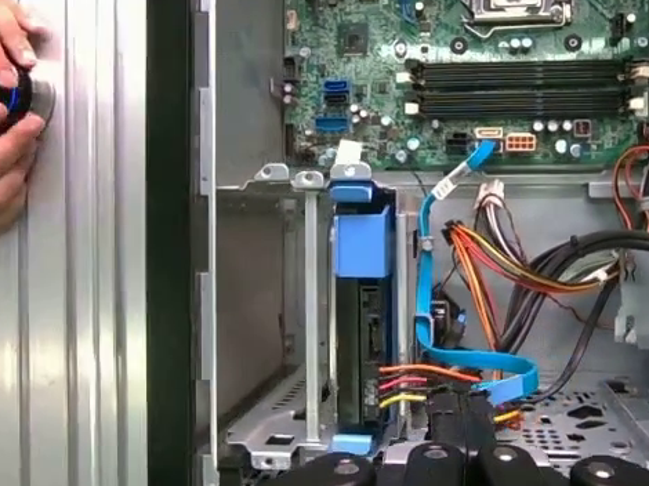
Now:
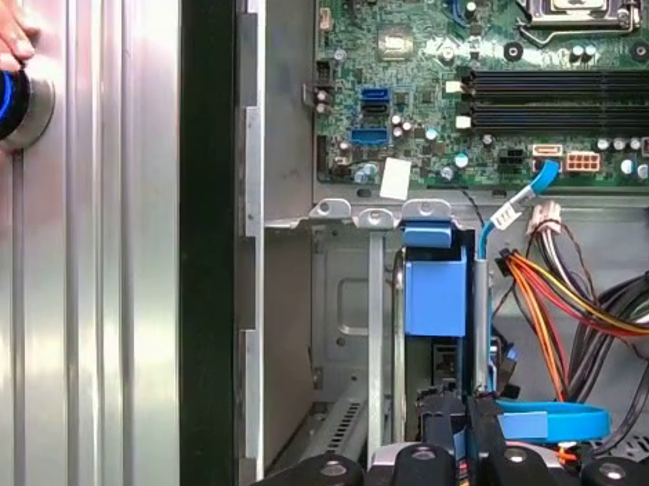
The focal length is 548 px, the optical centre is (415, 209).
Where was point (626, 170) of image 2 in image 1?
[560, 149]
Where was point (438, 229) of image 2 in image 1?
[360, 187]
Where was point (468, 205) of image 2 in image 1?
[417, 184]
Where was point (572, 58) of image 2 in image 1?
[511, 50]
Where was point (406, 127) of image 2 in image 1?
[363, 115]
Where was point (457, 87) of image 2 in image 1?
[406, 78]
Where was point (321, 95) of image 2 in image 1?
[287, 88]
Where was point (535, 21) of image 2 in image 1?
[477, 18]
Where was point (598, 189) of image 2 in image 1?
[537, 168]
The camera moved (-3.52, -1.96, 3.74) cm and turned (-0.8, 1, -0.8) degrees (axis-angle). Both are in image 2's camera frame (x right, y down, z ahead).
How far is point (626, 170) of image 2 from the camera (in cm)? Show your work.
In image 1: (560, 149)
Lens distortion: small
Corrected for the turn = (560, 149) rotated by (0.8, -1, 0.8) degrees = (551, 143)
Disparity in x = 551 − 626 = -75 px
Pixels from centre = 551 − 415 = 136 px
Depth = (focal length × move right − pixels from centre × move ahead) ÷ disparity = (548 × (-3.52) − 136 × 3.74) ÷ (-75) = (-1928.96 − 508.64) ÷ (-75) = -2437.6 ÷ (-75) = 32.5 cm
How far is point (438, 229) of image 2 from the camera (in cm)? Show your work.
In image 1: (360, 187)
Lens distortion: small
Corrected for the turn = (360, 187) rotated by (0.8, -1, 0.8) degrees = (351, 178)
Disparity in x = 351 − 438 = -87 px
Pixels from centre = 351 − 415 = -64 px
Depth = (focal length × move right − pixels from centre × move ahead) ÷ disparity = (548 × (-3.52) − (-64) × 3.74) ÷ (-87) = (-1928.96 − (-239.36)) ÷ (-87) = -1689.6 ÷ (-87) = 19.4 cm
